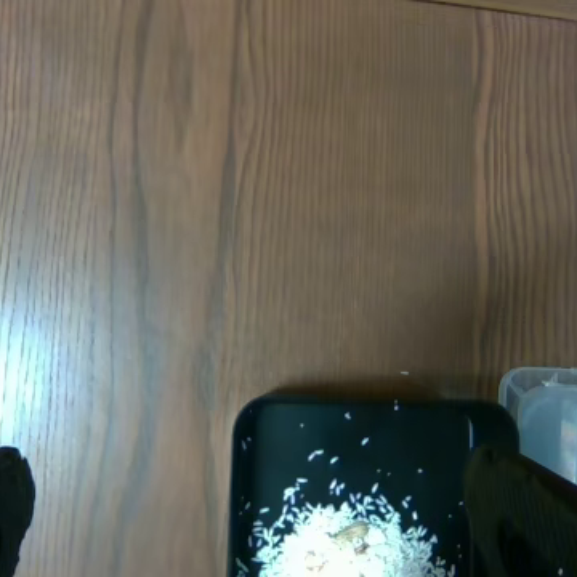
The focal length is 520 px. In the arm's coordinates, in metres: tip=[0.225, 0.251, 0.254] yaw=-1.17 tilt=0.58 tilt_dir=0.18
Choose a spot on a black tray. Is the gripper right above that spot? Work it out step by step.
Black tray: at (423, 435)
Spot straight below the gripper: (187, 380)
Error right in the image ≈ 0.167 m
Error up in the image ≈ -0.038 m
Image right, in the arm's axes = (cos(yaw), sin(yaw)) = (cos(-1.17), sin(-1.17)) = (0.390, -0.921)
Image up, in the arm's axes = (-sin(yaw), cos(yaw)) = (0.921, 0.390)
Move = error right · image right + error up · image up = 0.167 · (0.390, -0.921) + (-0.038) · (0.921, 0.390) = (0.030, -0.169) m
Target = tip + move = (0.225, 0.251) + (0.030, -0.169) = (0.255, 0.082) m
Distance to move = √(0.030² + (-0.169)²) = 0.172 m
Lined up (within 0.02 m)? 0.172 ≥ 0.02, so no
